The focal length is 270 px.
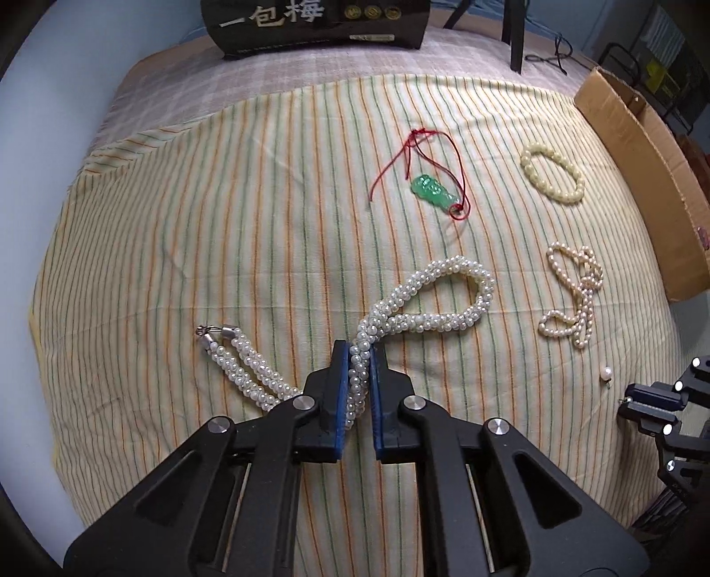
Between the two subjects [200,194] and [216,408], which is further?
[200,194]

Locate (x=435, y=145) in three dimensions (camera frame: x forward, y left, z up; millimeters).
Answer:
(159, -52, 88)

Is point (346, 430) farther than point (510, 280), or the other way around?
point (510, 280)

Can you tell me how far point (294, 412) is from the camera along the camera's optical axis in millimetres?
73

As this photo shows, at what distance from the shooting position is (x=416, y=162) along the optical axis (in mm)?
155

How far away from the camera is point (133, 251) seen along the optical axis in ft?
0.442

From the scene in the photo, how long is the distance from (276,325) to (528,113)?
260 mm

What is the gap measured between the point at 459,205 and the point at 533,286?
64 mm

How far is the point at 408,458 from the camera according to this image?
0.064m

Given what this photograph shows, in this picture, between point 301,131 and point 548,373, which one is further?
point 301,131

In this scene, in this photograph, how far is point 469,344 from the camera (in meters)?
0.124

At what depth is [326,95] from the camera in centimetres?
17.4

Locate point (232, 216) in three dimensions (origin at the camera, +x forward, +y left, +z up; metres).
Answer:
(0.142, 0.070, 0.036)

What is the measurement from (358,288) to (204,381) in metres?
0.092

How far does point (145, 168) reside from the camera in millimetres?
156

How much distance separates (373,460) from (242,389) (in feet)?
0.231

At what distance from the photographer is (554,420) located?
0.110 m

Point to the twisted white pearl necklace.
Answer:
(443,302)
